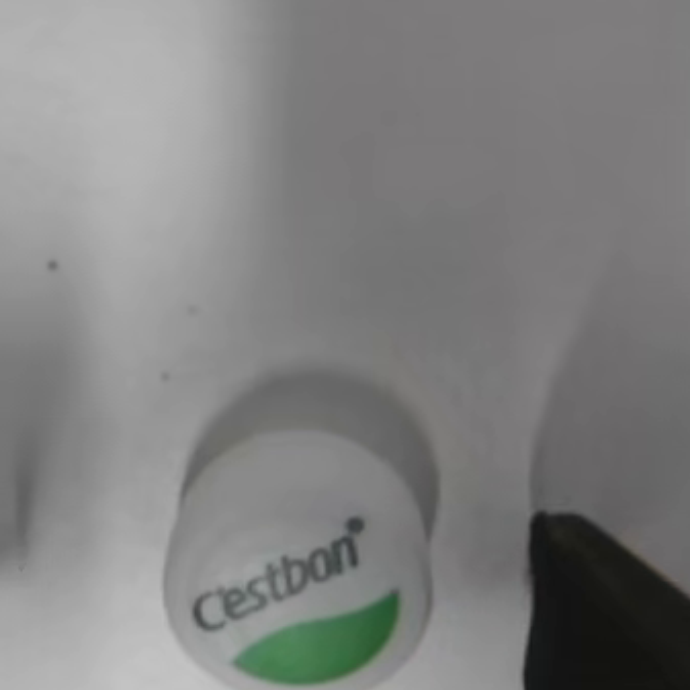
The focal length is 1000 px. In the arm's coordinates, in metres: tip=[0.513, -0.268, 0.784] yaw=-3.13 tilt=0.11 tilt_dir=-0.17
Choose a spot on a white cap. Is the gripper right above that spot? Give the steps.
White cap: pixel (306, 564)
Where the gripper would land: (249, 603)
Error right in the image ~ 0.007 m
Error up in the image ~ 0.008 m
Image right, in the arm's axes = (cos(yaw), sin(yaw)) = (cos(-3.13), sin(-3.13)) = (-1.000, -0.012)
Image up, in the arm's axes = (-sin(yaw), cos(yaw)) = (0.012, -1.000)
Move = error right * image right + error up * image up = 0.007 * (-1.000, -0.012) + 0.008 * (0.012, -1.000) = (-0.007, -0.008) m
Goal = tip + move = (0.513, -0.268) + (-0.007, -0.008) = (0.506, -0.276) m
Length of the move = sqrt((-0.007)**2 + (-0.008)**2) = 0.011 m
Lined up (within 0.02 m)? 0.011 < 0.02, so yes
